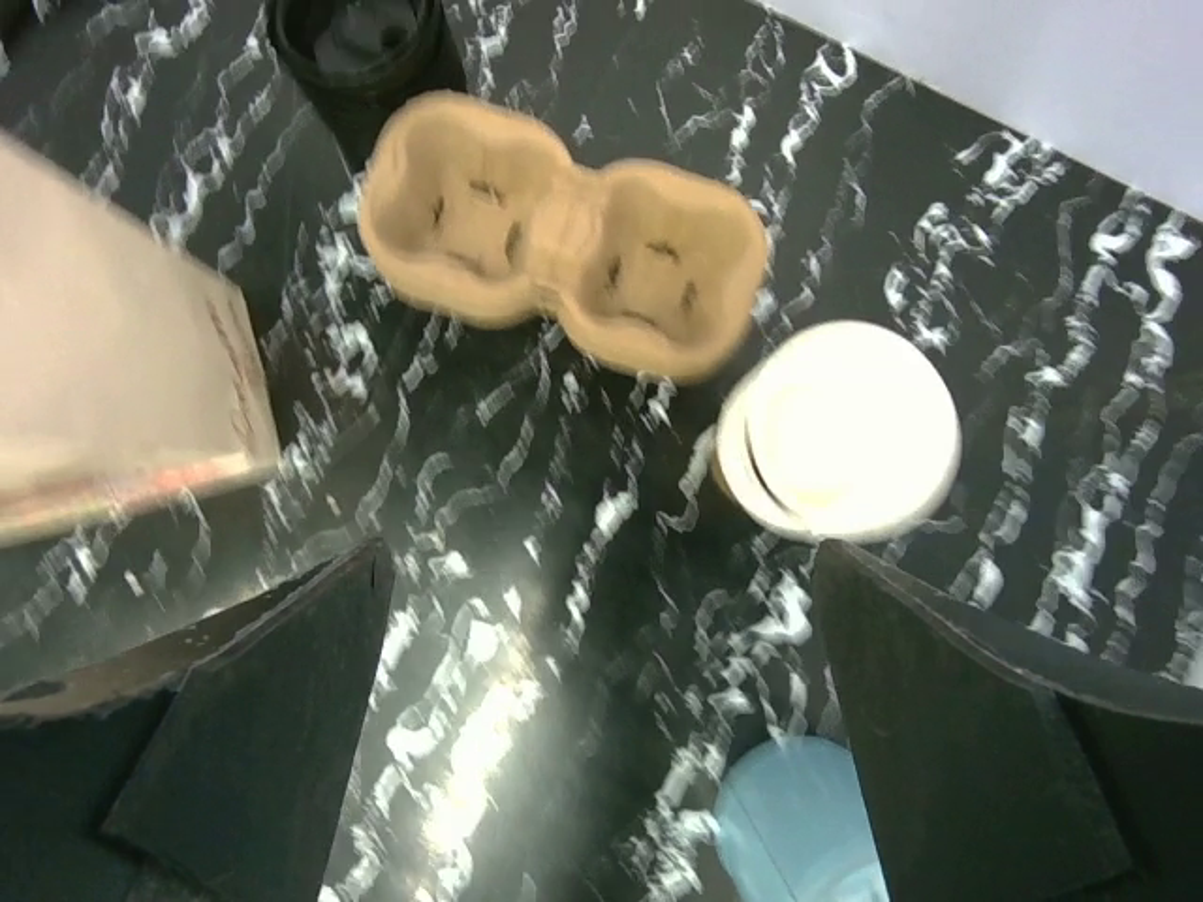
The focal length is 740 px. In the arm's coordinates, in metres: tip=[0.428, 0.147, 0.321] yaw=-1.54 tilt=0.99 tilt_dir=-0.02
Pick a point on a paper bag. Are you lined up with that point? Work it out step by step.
Paper bag: pixel (132, 371)
Where the gripper would land if it went straight down: (573, 547)
Gap right in the image ≈ -0.184 m
Gap up in the image ≈ 0.074 m
Image right, in the arm's axes = (cos(yaw), sin(yaw)) = (cos(-1.54), sin(-1.54)) = (0.031, -1.000)
Image up, in the arm's axes = (-sin(yaw), cos(yaw)) = (1.000, 0.031)
Move = gap right · image right + gap up · image up = -0.184 · (0.031, -1.000) + 0.074 · (1.000, 0.031) = (0.068, 0.186) m
Goal = tip + move = (0.428, 0.147) + (0.068, 0.186) = (0.496, 0.333) m
Length of the move = √(0.068² + 0.186²) = 0.198 m
Lined up (within 0.02 m)? 0.198 ≥ 0.02, so no
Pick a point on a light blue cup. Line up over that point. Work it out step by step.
Light blue cup: pixel (796, 837)
Where the gripper would land if it went straight down: (573, 547)
Gap right in the image ≈ 0.104 m
Gap up in the image ≈ -0.138 m
Image right, in the arm's axes = (cos(yaw), sin(yaw)) = (cos(-1.54), sin(-1.54)) = (0.031, -1.000)
Image up, in the arm's axes = (-sin(yaw), cos(yaw)) = (1.000, 0.031)
Move = gap right · image right + gap up · image up = 0.104 · (0.031, -1.000) + (-0.138) · (1.000, 0.031) = (-0.135, -0.108) m
Goal = tip + move = (0.428, 0.147) + (-0.135, -0.108) = (0.293, 0.039) m
Length of the move = √((-0.135)² + (-0.108)²) = 0.173 m
Lined up to begin with (within 0.02 m)? 0.173 ≥ 0.02, so no
